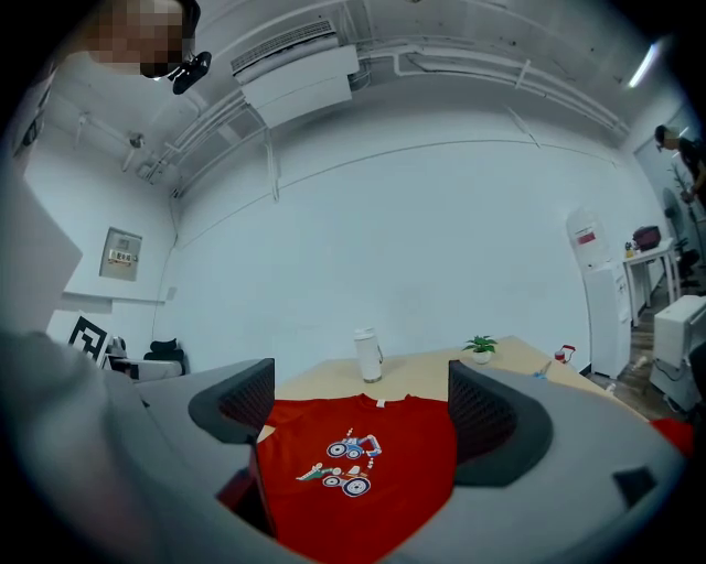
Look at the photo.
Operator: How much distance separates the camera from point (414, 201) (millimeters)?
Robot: 1002 mm
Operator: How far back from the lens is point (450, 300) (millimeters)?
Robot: 881 mm
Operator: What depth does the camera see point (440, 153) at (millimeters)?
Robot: 1014 mm
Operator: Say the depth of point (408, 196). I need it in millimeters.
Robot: 1014 mm
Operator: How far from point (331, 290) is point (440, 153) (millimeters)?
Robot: 1315 mm
